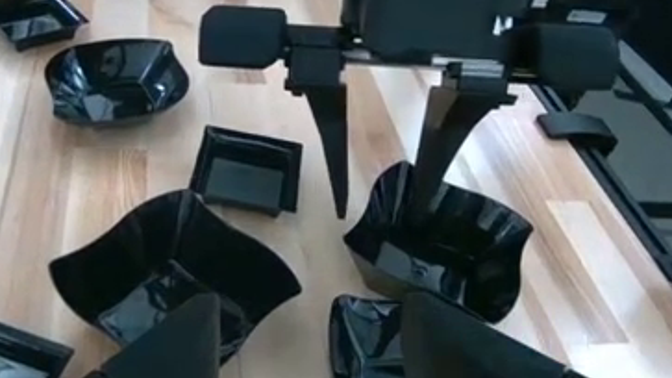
Q: please estimate depth for the wavy-rimmed dish near 441,245
[A] 55.8cm
[B] 92.2cm
[C] 33.8cm
[D] 20.5cm
A: C
Q: Which one is more distant from the lens: pixel 213,360 or pixel 278,76?
[A] pixel 213,360
[B] pixel 278,76
A: B
Q: Looking at this photo, what's the depth of pixel 550,252?
[A] 38.6cm
[B] 26.2cm
[C] 12.0cm
[D] 17.7cm
A: A
Q: How far off is the wavy-rimmed dish near 441,245 from pixel 550,252?
[A] 53.1cm
[B] 8.9cm
[C] 16.1cm
[D] 29.3cm
A: B
Q: Check whether the distance from the camera to pixel 330,354 is below 10cm.
[A] No
[B] Yes
A: A
Q: Estimate how far from the lens pixel 530,28 is.
[A] 26.6cm
[B] 13.6cm
A: A
Q: farther from camera: pixel 515,117 or pixel 589,76?
[A] pixel 515,117
[B] pixel 589,76
A: A
